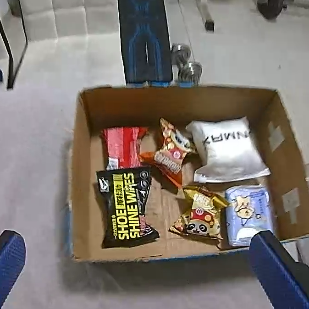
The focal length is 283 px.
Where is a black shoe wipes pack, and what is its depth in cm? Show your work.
Position in the image: (127, 209)
Edges: (124, 168), (131, 246)
Span in pixels = √((131 - 124)² + (246 - 168)²) = 78 px
Real span ≈ 12.1 cm
Distance = focal length · real span / span in pixels = 283 · 12.1 / 78 = 43.9 cm
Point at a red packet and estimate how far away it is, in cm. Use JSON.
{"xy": [123, 145], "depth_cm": 46.2}
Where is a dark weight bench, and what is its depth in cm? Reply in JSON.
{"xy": [145, 37], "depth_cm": 149.8}
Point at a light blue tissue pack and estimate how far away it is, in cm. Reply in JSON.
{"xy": [249, 213], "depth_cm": 41.3}
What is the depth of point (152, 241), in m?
0.42
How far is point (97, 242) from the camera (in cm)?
41.8
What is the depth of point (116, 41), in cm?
107.8
